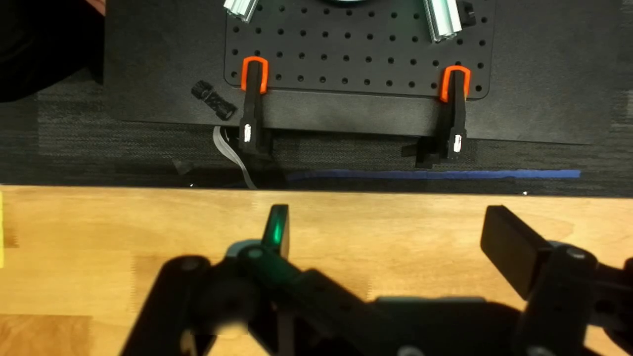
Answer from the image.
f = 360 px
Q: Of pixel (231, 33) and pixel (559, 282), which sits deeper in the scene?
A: Pixel (231, 33)
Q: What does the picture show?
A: A view past a dark gripper over a wooden surface, towards a black perforated plate clamped to a dark table.
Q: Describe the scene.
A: A black gripper hangs over a light wooden surface in the lower part of the view. Beyond it is a dark table where two black and orange clamps hold down a black perforated plate, with a small black object lying to the left. A gap between the two surfaces shows dark carpet with a blue strip on it.
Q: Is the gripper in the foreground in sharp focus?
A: No, it's somewhat blurry.
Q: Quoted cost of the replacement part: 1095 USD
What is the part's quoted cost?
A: 1095 USD
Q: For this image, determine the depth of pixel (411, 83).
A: Approx. 18.5 in
